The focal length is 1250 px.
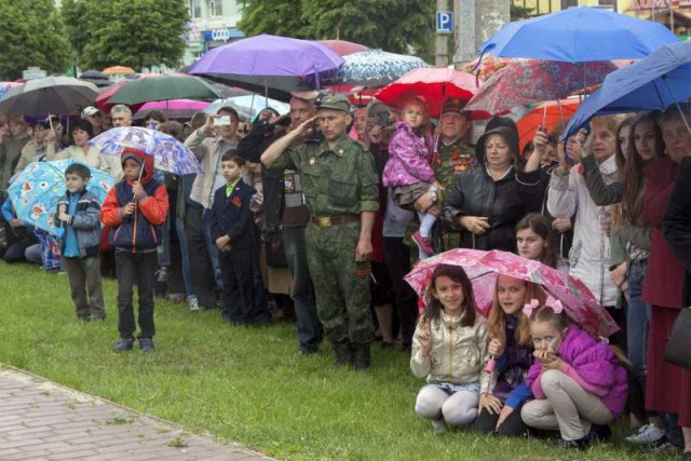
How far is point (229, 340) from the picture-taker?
1127 cm

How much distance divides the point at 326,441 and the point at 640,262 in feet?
6.97

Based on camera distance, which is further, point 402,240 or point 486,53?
point 402,240

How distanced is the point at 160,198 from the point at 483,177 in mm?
3125

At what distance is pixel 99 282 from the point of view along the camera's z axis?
1225cm

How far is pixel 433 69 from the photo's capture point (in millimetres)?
10219

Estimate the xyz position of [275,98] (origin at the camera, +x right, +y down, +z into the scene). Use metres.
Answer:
(-0.70, -1.33, 12.67)

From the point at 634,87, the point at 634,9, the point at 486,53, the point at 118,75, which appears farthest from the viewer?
the point at 118,75

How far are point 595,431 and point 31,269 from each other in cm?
1084

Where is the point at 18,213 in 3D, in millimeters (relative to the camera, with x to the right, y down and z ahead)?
(-3360, -178, 12883)

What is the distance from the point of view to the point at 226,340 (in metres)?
11.3

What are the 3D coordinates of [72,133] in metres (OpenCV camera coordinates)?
(-3.21, -1.15, 14.76)

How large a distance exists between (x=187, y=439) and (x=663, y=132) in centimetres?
325

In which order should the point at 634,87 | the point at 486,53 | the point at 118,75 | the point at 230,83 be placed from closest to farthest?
the point at 634,87, the point at 486,53, the point at 230,83, the point at 118,75

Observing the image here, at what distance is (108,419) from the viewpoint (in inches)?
307

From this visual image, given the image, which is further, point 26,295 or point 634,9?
point 634,9

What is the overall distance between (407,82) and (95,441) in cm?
395

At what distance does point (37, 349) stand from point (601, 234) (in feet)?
16.1

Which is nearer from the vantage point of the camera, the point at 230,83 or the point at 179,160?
the point at 179,160

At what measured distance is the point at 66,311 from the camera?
12742 mm

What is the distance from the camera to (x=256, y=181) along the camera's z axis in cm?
1230

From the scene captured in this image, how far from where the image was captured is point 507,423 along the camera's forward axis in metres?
7.39

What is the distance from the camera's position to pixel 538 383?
23.9 ft
